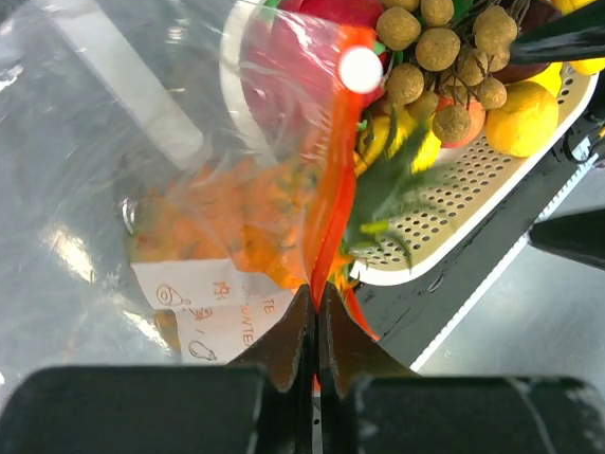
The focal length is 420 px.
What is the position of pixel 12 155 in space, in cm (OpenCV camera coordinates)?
(-20.6, -5.1, 30.3)

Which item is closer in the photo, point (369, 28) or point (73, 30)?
point (369, 28)

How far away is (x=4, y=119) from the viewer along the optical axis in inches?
11.70

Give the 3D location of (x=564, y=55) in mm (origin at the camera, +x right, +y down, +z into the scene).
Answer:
(75, -49, 116)

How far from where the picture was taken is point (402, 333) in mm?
433

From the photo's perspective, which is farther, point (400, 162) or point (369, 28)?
point (400, 162)

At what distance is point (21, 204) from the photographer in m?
0.310

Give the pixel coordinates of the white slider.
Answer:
[359,70]

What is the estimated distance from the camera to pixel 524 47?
120mm

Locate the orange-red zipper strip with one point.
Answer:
[332,186]

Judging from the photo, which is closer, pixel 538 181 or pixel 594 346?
pixel 538 181

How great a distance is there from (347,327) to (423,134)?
24.1 centimetres

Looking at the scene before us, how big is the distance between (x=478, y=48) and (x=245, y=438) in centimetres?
29.2

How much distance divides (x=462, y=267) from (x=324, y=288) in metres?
0.367

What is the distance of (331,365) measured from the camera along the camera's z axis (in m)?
0.078

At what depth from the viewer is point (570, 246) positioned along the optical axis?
0.465 feet

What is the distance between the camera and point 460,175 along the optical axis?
1.295ft

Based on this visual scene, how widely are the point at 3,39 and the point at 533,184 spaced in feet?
1.729

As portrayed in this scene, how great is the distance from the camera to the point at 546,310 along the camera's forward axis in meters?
0.530
